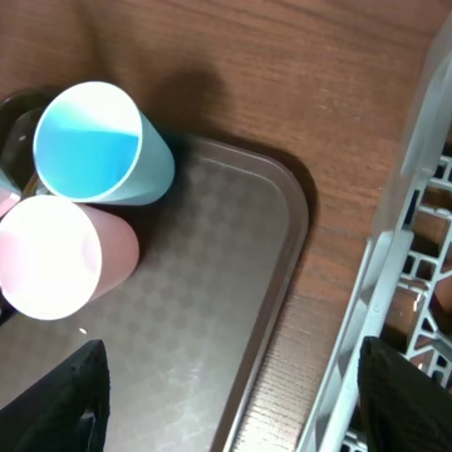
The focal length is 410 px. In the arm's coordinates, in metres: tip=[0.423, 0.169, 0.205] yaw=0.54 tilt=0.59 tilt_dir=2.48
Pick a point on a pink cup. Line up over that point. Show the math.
Pink cup: at (69, 261)
Going straight down, the gripper lands at: (305, 303)
Gap right in the picture ≈ -0.159 m
Gap up in the picture ≈ 0.030 m
Picture right, in the arm's axes = (cos(yaw), sin(yaw)) = (cos(0.54), sin(0.54)) = (0.858, 0.514)
Picture up, in the arm's axes = (-sin(yaw), cos(yaw)) = (-0.514, 0.858)
Move = gap right × picture right + gap up × picture up = -0.159 × (0.858, 0.514) + 0.030 × (-0.514, 0.858) = (-0.152, -0.056) m
Goal = tip + move = (0.423, 0.169) + (-0.152, -0.056) = (0.271, 0.113) m
Distance to move = √((-0.152)² + (-0.056)²) = 0.162 m
Lined up before moving (within 0.02 m)? 0.162 ≥ 0.02, so no
